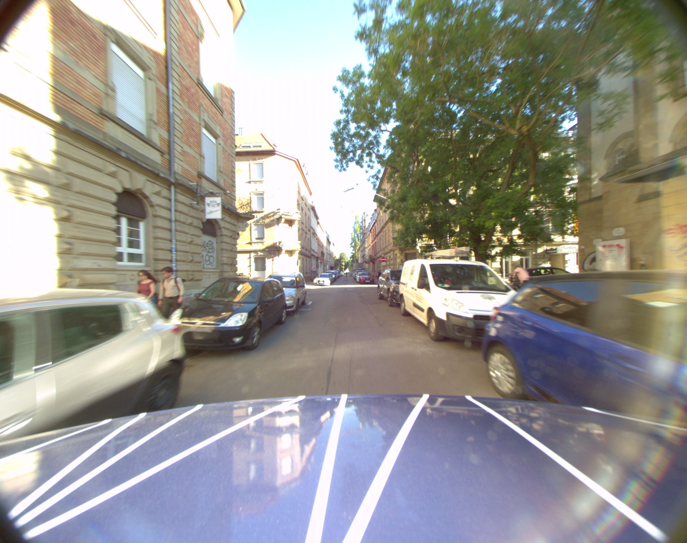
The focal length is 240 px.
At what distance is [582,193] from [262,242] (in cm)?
2570

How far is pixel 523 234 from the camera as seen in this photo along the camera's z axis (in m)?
8.87

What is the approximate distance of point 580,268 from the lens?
14.1 meters

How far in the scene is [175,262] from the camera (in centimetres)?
809

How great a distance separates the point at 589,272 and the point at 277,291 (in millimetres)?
17034

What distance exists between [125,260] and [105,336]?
6386 millimetres

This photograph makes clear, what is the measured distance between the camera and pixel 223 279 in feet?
36.6

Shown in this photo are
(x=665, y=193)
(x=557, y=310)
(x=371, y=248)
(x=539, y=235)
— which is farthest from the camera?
(x=371, y=248)

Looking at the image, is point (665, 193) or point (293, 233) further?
point (293, 233)

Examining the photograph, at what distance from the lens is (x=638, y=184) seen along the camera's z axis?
4.96 m

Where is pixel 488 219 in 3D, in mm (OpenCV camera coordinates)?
(5413, -2074, 9091)

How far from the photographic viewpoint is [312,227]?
40381 millimetres

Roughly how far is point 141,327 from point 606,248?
1469cm

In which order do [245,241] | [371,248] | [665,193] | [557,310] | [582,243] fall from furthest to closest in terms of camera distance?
[371,248] → [245,241] → [582,243] → [665,193] → [557,310]

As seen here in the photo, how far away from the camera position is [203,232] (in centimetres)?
1010

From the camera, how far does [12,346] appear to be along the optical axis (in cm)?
154

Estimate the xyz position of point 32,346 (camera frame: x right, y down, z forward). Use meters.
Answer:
(-2.14, 0.49, 1.65)

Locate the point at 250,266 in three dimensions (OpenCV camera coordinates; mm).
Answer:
(-10310, -844, 26223)

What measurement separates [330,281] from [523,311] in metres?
25.4

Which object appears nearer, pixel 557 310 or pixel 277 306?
pixel 557 310

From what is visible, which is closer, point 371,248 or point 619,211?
point 619,211

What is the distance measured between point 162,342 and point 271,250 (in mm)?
24308

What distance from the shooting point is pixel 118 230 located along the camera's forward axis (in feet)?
22.0
